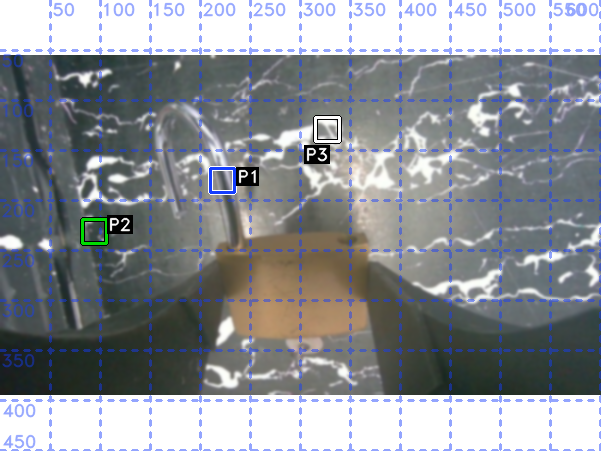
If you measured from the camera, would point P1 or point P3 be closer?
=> point P1
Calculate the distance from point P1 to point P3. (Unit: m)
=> 0.129 metres
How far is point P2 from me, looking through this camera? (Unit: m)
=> 0.251 metres
